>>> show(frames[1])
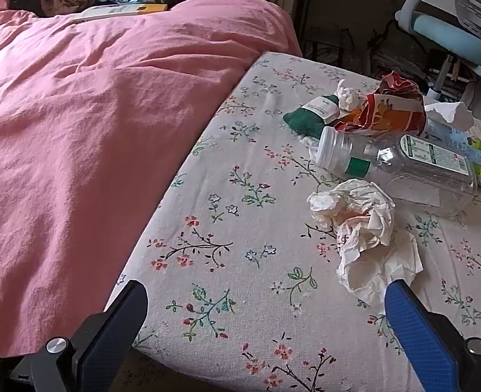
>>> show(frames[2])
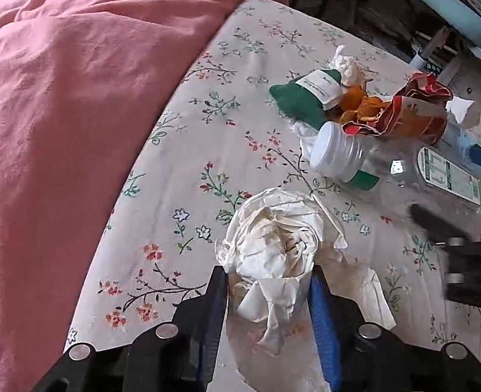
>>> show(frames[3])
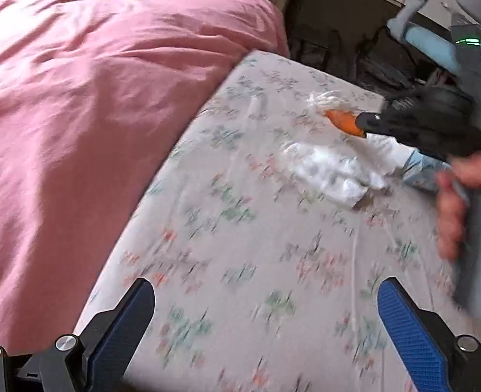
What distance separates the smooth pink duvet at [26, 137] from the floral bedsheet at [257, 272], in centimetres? 21.7 centimeters
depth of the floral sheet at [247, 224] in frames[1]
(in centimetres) 22.3 centimeters
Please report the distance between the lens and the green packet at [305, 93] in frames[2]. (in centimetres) 23.1 centimeters
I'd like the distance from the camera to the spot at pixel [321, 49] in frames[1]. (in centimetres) 123.6 centimeters
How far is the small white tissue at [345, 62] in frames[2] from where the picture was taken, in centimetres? 29.8 centimeters
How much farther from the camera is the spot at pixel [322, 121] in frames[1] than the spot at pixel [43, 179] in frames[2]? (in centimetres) 14.7 centimeters
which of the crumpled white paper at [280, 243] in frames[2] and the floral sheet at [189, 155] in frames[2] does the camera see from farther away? the floral sheet
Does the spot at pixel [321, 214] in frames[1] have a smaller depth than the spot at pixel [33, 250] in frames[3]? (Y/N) N
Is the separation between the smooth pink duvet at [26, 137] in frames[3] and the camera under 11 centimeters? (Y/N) N
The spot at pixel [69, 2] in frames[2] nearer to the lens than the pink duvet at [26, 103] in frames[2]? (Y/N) N
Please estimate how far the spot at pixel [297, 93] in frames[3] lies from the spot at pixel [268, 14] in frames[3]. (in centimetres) 31.1 centimeters
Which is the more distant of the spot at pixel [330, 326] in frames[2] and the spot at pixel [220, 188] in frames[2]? the spot at pixel [220, 188] in frames[2]
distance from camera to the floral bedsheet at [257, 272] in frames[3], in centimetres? 20.5 centimeters
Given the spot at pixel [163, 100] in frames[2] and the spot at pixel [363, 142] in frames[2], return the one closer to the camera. the spot at pixel [363, 142] in frames[2]
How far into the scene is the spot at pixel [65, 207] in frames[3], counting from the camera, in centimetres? 18.6 centimeters
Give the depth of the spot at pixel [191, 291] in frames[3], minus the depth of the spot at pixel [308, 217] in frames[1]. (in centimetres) -5.0 centimeters
